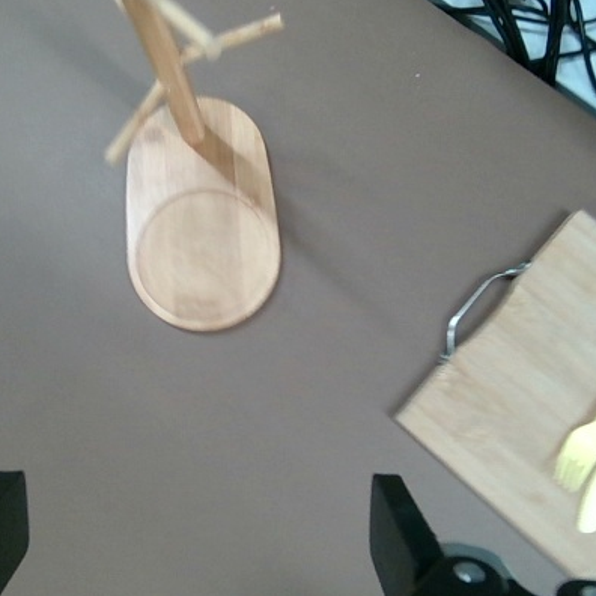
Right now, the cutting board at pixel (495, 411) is 384 mm from the gripper tips.
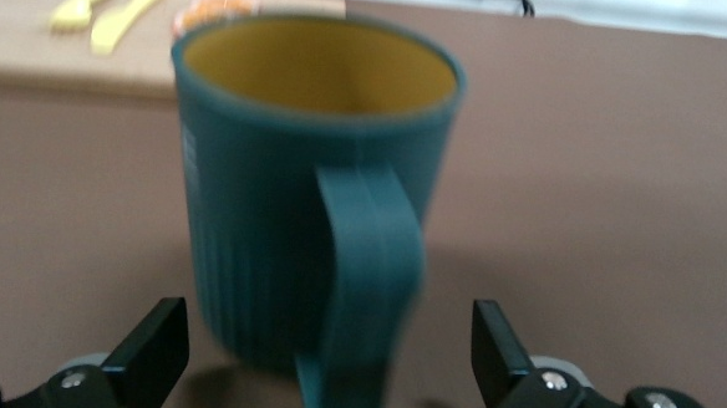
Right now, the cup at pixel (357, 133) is 93 mm from the gripper tips.
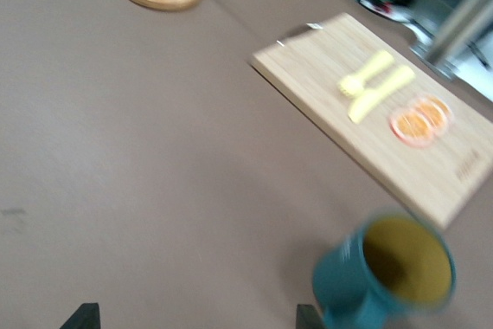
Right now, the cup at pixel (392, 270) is 223 mm from the gripper tips.
